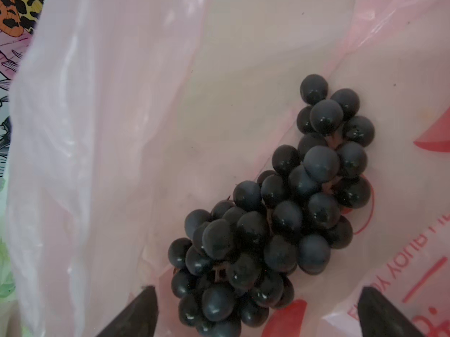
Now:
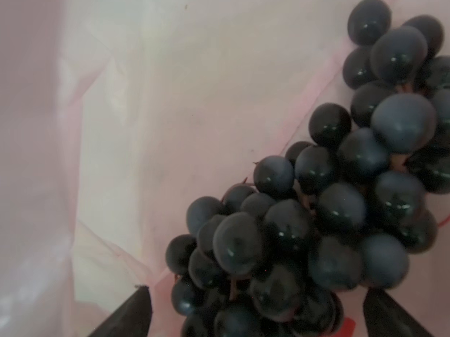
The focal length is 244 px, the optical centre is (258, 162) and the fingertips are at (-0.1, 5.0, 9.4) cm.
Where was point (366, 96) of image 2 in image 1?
[306, 143]
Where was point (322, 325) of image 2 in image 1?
[272, 295]
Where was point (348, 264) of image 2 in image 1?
[288, 253]
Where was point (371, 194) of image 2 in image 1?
[306, 208]
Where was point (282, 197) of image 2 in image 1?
[251, 209]
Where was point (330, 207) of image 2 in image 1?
[280, 217]
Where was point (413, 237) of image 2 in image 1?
[336, 237]
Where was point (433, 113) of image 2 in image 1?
[337, 159]
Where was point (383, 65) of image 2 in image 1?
[316, 122]
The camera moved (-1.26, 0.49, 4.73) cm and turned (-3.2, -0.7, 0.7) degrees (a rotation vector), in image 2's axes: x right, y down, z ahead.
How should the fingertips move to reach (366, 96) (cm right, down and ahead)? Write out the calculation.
Match in image 1: (306, 143)
Lens distortion: small
Corrected for the turn = (306, 143) rotated by (3.2, 0.7, -0.7) degrees = (309, 129)
Disparity in x = 309 - 366 = -57 px
Pixels from centre = 309 - 258 = 51 px
Depth = (focal length × move right - pixels from centre × move ahead) / disparity = (244 × (-1.26) - 51 × 4.73) / (-57) = (-307.44 - 241.23) / (-57) = -548.67 / (-57) = 9.6 cm
Right of the camera ≈ 4.2 cm
Down from the camera ≈ -2.4 cm
From the fingertips = (right, down, depth) - fingertips = (4.2, -2.4, 9.6) - (-0.1, 5.0, 9.4) = (4.3, -7.4, 0.2) cm
Between the fingers? no
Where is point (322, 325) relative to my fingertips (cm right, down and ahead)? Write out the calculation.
Match in image 1: (272, 295)
Lens distortion: small
Corrected for the turn = (272, 295) rotated by (3.2, 0.7, -0.7) degrees = (276, 278)
Disparity in y = 278 - 325 = -47 px
Pixels from centre = 278 - 162 = 116 px
Depth = (focal length × move down - pixels from centre × move ahead) / disparity = (244 × 0.49 - 116 × 4.73) / (-47) = (119.56 - 548.68) / (-47) = -429.12 / (-47) = 9.1 cm
Right of the camera ≈ 2.4 cm
Down from the camera ≈ 5.7 cm
From the fingertips = (right, down, depth) - fingertips = (2.4, 5.7, 9.1) - (-0.1, 5.0, 9.4) = (2.5, 0.7, -0.3) cm
Between the fingers? maybe
